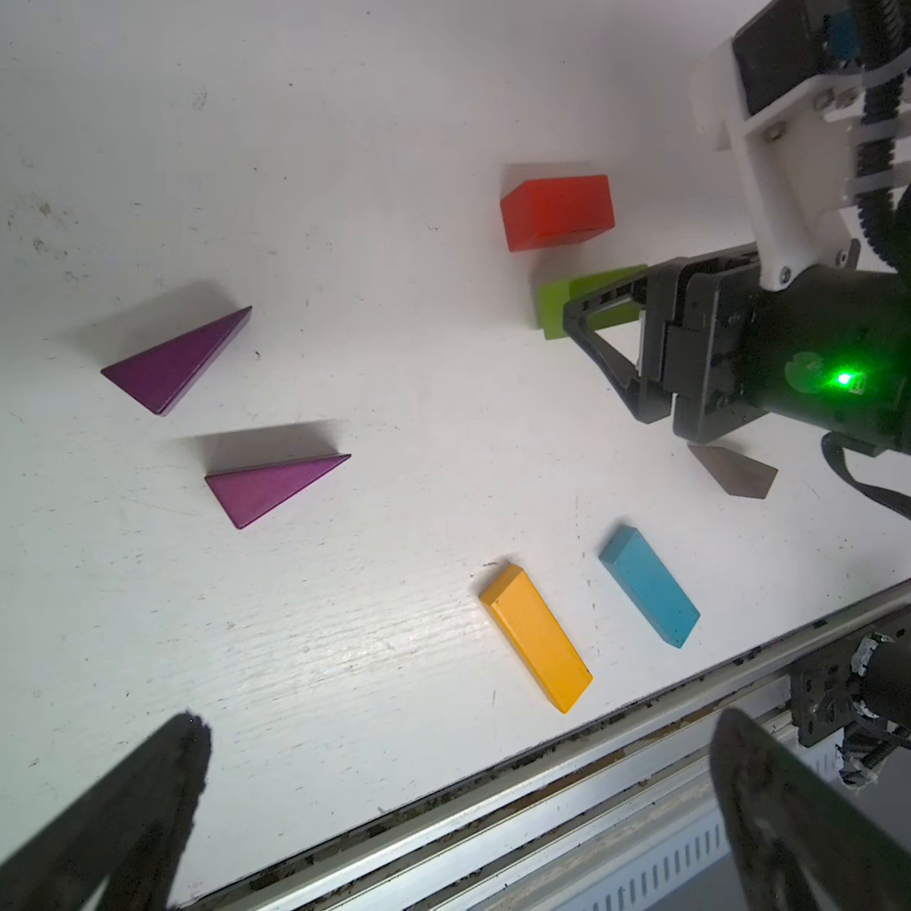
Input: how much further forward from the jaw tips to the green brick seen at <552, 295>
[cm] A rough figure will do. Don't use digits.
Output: Twenty-four centimetres.
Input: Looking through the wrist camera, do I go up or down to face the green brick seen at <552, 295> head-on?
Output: Up.
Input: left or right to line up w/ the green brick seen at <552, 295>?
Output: Right.
